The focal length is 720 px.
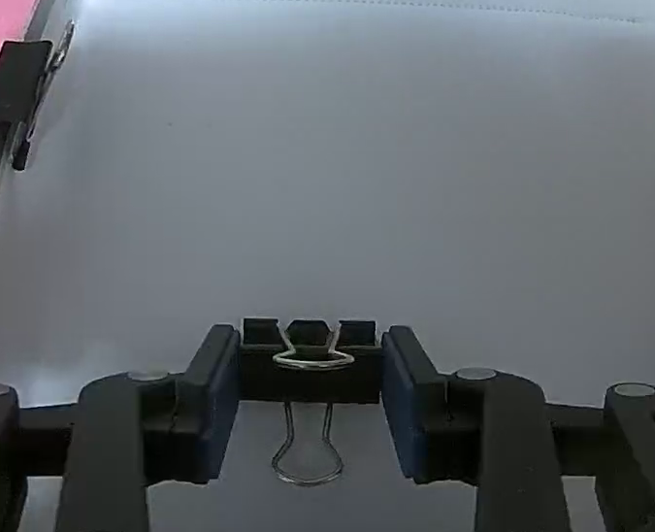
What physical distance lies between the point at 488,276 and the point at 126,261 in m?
0.10

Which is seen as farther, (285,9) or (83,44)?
(285,9)

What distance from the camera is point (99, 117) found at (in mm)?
218

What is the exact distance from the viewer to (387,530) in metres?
0.16

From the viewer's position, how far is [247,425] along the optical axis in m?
0.17

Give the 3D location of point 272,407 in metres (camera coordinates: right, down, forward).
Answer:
(-0.013, 0.035, 0.176)

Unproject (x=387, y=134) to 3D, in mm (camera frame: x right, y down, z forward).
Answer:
(20, -42, 231)

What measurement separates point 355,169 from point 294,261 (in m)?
0.04

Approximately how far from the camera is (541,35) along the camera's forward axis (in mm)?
270

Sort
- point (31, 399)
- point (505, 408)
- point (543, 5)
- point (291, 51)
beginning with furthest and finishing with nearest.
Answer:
point (543, 5)
point (291, 51)
point (31, 399)
point (505, 408)

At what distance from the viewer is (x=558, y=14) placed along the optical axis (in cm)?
27.8

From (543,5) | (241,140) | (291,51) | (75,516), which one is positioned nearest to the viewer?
(75,516)

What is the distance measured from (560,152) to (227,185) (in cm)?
11.3

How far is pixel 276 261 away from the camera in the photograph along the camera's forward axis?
0.20 m

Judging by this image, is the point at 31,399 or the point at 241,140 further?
the point at 241,140

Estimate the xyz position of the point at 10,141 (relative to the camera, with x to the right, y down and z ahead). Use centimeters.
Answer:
(-8.7, -3.3, 18.4)

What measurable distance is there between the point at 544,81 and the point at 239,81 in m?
0.11

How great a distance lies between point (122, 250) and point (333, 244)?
0.193ft

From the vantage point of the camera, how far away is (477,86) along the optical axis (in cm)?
24.8

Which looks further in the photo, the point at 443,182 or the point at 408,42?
the point at 408,42

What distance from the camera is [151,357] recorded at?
0.18 metres

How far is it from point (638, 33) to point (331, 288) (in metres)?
0.19

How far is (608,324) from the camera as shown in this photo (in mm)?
203
